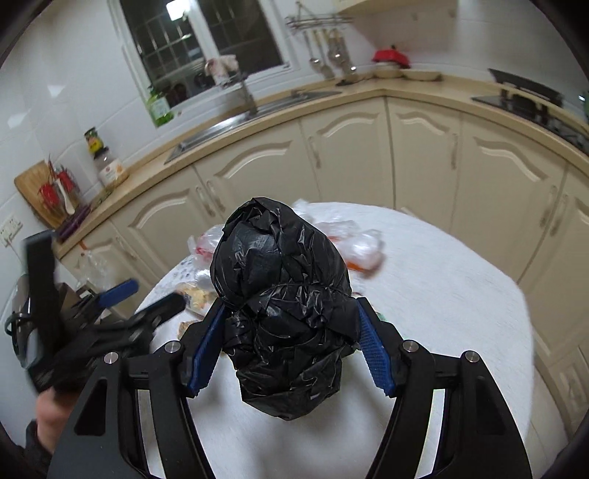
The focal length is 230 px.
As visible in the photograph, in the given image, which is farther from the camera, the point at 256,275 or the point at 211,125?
the point at 211,125

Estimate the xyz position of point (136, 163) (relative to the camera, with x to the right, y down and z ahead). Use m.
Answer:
(-0.921, -0.471, 1.078)

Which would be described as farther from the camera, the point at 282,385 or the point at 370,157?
the point at 370,157

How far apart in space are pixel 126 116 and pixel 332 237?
1.38 meters

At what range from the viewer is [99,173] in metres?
0.88

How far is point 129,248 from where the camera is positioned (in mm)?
832

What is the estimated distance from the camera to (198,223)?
0.89 metres

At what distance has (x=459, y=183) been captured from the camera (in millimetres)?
652

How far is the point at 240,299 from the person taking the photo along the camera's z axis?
10.2 cm

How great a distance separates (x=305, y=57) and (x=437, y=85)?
79.1 centimetres

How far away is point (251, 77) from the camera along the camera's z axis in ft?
3.51

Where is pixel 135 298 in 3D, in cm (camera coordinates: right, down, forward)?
(-82.7, 30.5, 98.8)

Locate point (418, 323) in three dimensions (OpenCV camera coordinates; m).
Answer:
(0.129, 0.081, 0.190)

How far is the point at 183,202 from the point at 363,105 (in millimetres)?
834

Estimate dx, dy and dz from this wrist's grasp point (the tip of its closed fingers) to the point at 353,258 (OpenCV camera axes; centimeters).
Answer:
(7.0, -1.9, 11.2)

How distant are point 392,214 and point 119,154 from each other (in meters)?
1.45

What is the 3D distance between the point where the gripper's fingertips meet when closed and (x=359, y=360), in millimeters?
114

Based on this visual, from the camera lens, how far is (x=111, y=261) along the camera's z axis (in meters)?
0.83

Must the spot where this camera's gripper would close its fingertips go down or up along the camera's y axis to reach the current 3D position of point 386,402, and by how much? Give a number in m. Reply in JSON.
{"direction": "down", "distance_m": 0.103}

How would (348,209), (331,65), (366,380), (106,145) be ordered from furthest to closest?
(331,65) → (106,145) → (348,209) → (366,380)

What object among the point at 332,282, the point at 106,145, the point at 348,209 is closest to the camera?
the point at 332,282

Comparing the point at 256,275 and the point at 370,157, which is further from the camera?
the point at 370,157

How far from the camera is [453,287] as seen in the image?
19.9 centimetres

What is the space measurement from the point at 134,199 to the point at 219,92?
0.80m

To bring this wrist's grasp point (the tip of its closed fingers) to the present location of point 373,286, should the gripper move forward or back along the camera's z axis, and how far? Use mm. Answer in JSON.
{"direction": "forward", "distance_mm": 110}

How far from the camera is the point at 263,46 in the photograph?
3.309 feet

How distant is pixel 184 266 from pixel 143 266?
735mm
